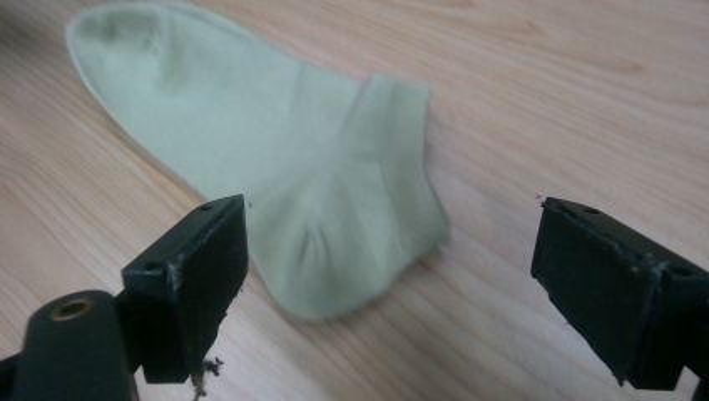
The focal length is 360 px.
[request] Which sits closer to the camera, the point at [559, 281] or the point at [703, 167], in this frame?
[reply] point at [559, 281]
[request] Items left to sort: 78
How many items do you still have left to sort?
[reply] I have 78 items left to sort.
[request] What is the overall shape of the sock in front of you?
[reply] Bent, like a short L
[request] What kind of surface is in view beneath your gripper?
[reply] A light wood-grain surface
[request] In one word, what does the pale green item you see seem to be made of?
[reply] Fabric
